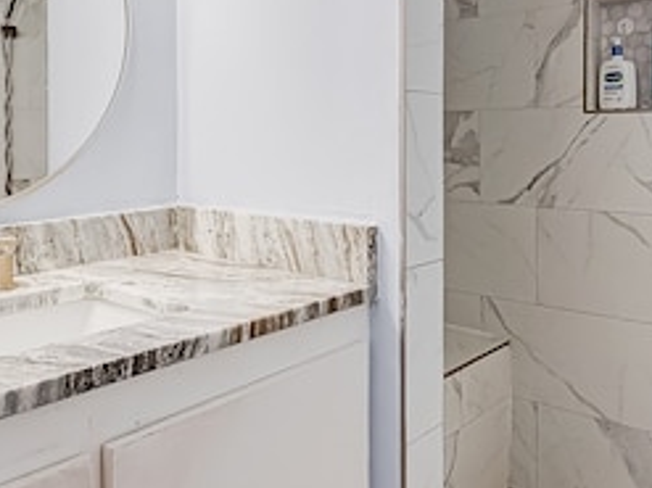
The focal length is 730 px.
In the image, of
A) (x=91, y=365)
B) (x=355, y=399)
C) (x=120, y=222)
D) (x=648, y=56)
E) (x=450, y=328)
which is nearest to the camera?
(x=91, y=365)

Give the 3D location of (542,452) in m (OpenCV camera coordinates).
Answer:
(0.68, 0.63, 2.39)

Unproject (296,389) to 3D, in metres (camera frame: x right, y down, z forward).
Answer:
(-0.04, 0.21, 1.11)

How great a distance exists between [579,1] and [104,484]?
1.89m

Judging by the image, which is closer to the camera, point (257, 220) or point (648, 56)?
point (257, 220)

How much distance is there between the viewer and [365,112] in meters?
1.25

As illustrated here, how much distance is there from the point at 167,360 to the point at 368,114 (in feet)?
1.82

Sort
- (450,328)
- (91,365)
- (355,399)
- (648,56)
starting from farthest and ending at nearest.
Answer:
(450,328)
(648,56)
(355,399)
(91,365)

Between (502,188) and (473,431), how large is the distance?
2.47 ft

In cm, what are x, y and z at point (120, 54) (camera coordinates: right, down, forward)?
(-42, -39, 145)

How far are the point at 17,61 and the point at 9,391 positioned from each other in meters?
0.77

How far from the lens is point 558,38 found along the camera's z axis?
217cm

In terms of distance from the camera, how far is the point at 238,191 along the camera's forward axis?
1470 mm

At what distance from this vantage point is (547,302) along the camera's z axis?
7.57 feet

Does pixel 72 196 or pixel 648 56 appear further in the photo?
pixel 648 56

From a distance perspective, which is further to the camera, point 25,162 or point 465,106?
point 465,106

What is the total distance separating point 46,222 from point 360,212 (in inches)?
23.2

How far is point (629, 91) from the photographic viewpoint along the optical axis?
2.08 metres

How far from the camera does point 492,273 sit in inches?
95.7

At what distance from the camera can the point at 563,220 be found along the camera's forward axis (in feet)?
7.35

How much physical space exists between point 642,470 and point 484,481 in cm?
45

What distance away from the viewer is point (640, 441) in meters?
2.18

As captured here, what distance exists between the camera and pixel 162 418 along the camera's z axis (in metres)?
0.94
